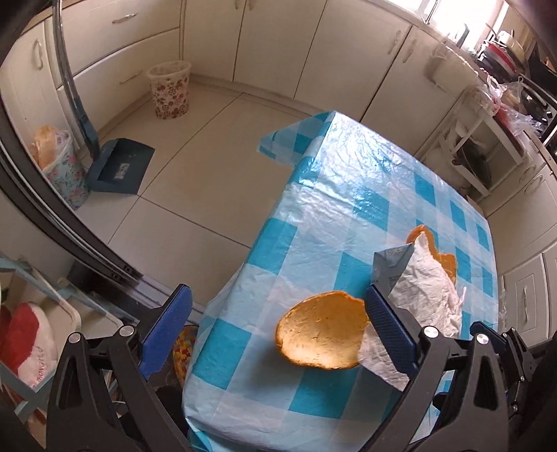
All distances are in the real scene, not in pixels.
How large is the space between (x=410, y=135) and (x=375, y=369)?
3.698 ft

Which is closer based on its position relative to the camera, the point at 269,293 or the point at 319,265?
the point at 269,293

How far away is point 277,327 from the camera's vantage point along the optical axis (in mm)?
139

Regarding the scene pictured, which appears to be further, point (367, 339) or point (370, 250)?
point (370, 250)

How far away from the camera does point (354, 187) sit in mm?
267

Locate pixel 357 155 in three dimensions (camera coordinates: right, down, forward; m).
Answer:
(0.124, -0.109, 0.302)

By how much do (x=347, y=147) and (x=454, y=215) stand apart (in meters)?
0.257

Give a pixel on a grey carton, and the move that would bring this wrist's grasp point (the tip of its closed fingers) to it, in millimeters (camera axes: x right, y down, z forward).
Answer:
[392,268], offset (108, 5, 47)

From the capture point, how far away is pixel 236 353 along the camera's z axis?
0.147 m

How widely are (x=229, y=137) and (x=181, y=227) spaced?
1.515ft

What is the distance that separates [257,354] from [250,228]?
0.547 metres

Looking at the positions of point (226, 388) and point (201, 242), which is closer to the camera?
point (226, 388)

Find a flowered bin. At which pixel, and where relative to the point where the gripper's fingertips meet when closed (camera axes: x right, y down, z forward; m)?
(171, 89), offset (-0.463, -0.631, 0.580)

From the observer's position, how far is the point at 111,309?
44.7 cm

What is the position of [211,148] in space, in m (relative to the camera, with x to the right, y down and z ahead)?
(-0.271, -0.316, 0.811)

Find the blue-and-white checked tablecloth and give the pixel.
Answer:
[366,205]

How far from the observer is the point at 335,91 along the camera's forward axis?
866mm

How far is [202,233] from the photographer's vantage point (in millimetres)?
639

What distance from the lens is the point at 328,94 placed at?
2.931 feet

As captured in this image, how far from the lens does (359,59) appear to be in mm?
682
